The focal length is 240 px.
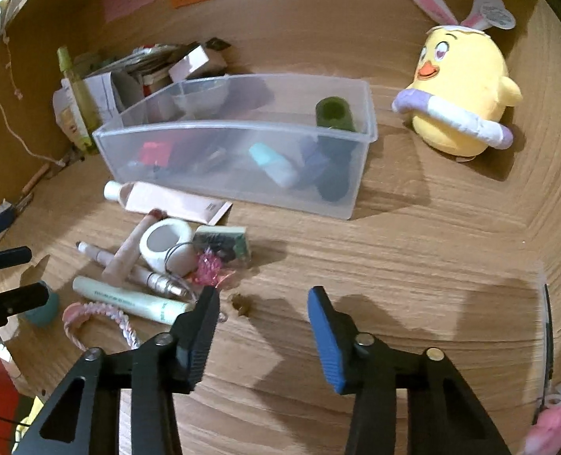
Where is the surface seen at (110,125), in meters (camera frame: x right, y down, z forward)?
(-0.180, -0.113, 0.200)

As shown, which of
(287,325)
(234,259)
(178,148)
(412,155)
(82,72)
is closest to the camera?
(287,325)

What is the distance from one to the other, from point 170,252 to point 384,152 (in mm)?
247

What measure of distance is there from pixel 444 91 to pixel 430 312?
0.729ft

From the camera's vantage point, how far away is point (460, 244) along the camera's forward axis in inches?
6.46

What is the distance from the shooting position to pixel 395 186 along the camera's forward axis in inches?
8.49

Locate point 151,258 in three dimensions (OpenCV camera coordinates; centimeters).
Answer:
(-8.3, 2.0, 14.0)

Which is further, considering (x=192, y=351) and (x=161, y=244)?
(x=161, y=244)

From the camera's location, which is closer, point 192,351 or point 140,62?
point 192,351

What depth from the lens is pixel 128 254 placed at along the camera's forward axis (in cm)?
14.0

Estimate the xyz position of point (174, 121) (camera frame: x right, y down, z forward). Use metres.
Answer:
(-0.146, -0.151, 0.299)

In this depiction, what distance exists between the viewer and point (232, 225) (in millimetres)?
191

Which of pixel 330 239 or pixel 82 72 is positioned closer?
pixel 330 239

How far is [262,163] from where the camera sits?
0.17m

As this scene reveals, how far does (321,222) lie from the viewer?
188 mm

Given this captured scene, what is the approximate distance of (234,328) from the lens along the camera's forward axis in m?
0.13

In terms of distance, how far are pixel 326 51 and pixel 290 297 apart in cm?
36.8

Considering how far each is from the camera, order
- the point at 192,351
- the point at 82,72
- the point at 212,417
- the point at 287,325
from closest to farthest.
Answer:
1. the point at 192,351
2. the point at 212,417
3. the point at 287,325
4. the point at 82,72

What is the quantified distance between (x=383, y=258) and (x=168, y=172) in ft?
0.65

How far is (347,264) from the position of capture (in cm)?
16.1

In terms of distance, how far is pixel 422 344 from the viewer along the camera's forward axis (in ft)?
0.38

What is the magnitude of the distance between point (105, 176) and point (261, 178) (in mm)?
245

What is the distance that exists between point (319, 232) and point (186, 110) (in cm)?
27.9
